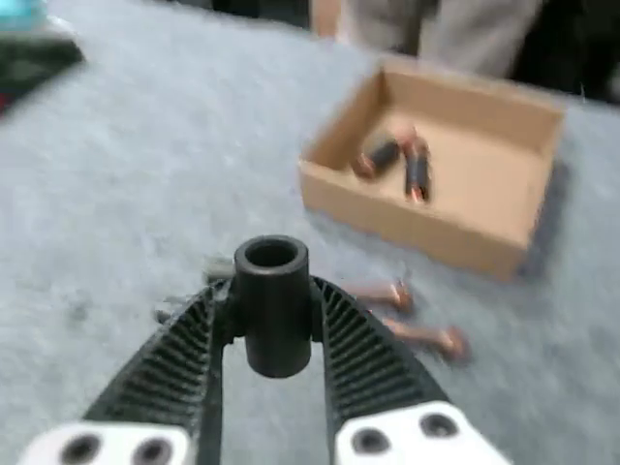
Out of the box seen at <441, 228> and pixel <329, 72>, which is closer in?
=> The box seen at <441, 228>.
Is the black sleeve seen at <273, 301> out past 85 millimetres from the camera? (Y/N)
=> Y.
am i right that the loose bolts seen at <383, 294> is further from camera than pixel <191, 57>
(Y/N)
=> N.
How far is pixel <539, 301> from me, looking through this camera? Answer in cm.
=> 26.8 centimetres.
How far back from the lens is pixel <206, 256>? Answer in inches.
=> 11.8 inches.
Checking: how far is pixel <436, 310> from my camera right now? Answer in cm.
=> 26.7 centimetres.
